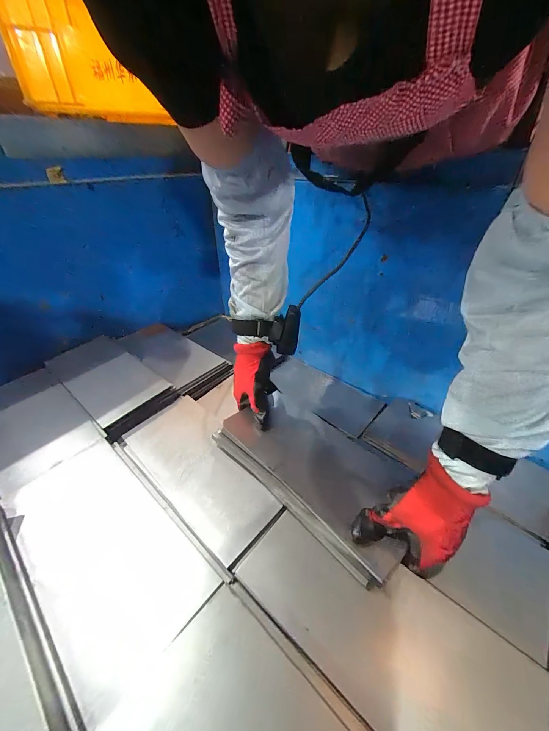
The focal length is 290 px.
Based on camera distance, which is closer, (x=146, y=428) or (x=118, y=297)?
(x=146, y=428)

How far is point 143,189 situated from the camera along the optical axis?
666 mm

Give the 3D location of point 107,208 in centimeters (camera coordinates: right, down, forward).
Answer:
(-36.6, -34.5, 63.3)

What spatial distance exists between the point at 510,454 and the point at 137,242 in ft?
2.53

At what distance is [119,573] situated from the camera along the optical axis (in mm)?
446

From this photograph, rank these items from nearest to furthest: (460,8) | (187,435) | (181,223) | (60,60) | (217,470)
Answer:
(460,8) → (217,470) → (187,435) → (60,60) → (181,223)

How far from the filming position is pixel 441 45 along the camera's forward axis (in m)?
0.17

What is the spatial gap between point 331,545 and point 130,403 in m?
0.36

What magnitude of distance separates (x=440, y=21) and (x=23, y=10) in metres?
0.69

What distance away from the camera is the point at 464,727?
0.929ft

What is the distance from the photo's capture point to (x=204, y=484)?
38.1cm

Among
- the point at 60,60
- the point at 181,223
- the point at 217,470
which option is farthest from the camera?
the point at 181,223

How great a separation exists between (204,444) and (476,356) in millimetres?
355

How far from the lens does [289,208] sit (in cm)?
36.8

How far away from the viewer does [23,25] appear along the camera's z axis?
18.44 inches

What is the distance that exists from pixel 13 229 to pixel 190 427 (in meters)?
0.45

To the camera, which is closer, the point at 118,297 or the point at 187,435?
the point at 187,435

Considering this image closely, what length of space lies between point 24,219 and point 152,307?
275mm

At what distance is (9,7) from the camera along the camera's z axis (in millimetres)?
456

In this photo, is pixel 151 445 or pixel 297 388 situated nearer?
pixel 151 445

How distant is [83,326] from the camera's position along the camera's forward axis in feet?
2.11

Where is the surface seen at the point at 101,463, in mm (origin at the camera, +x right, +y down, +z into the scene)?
(-289, 164, 485)

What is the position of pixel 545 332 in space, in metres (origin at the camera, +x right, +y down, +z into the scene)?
(0.213, -0.026, 0.227)
